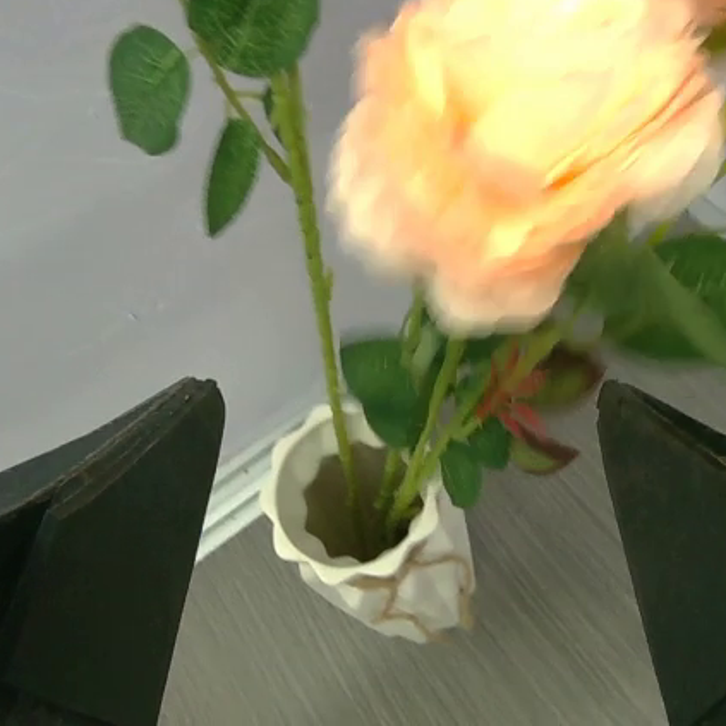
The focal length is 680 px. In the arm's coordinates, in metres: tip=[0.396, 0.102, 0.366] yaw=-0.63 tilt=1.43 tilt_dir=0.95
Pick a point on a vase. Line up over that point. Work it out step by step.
Vase: at (409, 592)
Going straight down, the gripper lands at: (438, 546)
Offset right in the picture ≈ -0.014 m
Offset up in the picture ≈ -0.013 m
Picture right, in the arm's axes = (cos(yaw), sin(yaw)) = (cos(-0.63), sin(-0.63)) = (0.808, -0.589)
Picture up, in the arm's axes = (-sin(yaw), cos(yaw)) = (0.589, 0.808)
Move = offset right × picture right + offset up × picture up = -0.014 × (0.808, -0.589) + (-0.013) × (0.589, 0.808) = (-0.019, -0.002) m
New position = tip + move = (0.396, 0.102) + (-0.019, -0.002) = (0.377, 0.100) m
Length of the move = √((-0.019)² + (-0.002)²) = 0.019 m
Lined up before the move (within 0.02 m)? 0.019 < 0.02, so yes
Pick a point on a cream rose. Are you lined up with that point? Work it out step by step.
Cream rose: at (538, 98)
Going straight down, the gripper lands at: (438, 546)
Offset right in the picture ≈ 0.028 m
Offset up in the picture ≈ 0.035 m
Picture right, in the arm's axes = (cos(yaw), sin(yaw)) = (cos(-0.63), sin(-0.63)) = (0.808, -0.589)
Picture up, in the arm's axes = (-sin(yaw), cos(yaw)) = (0.589, 0.808)
Move = offset right × picture right + offset up × picture up = 0.028 × (0.808, -0.589) + 0.035 × (0.589, 0.808) = (0.043, 0.012) m
New position = tip + move = (0.396, 0.102) + (0.043, 0.012) = (0.439, 0.114) m
Length of the move = √(0.043² + 0.012²) = 0.045 m
Lined up (within 0.02 m)? 0.045 ≥ 0.02, so no
